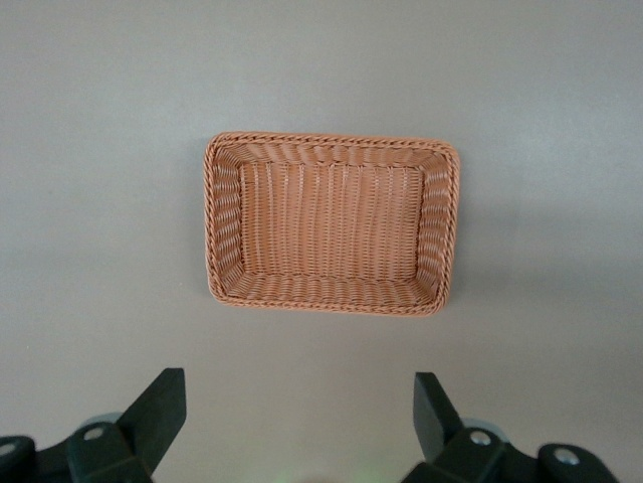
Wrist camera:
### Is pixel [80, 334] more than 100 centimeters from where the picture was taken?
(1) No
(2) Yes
1

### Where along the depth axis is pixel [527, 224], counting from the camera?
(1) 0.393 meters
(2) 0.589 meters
2

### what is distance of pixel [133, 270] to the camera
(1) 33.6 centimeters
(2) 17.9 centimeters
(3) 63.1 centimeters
3

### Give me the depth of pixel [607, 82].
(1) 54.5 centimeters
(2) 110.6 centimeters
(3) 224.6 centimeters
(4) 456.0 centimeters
1

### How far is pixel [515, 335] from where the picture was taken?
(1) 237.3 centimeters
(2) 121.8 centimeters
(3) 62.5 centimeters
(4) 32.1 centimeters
3

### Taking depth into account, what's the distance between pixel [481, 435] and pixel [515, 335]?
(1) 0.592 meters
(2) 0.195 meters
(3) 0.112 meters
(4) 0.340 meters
1

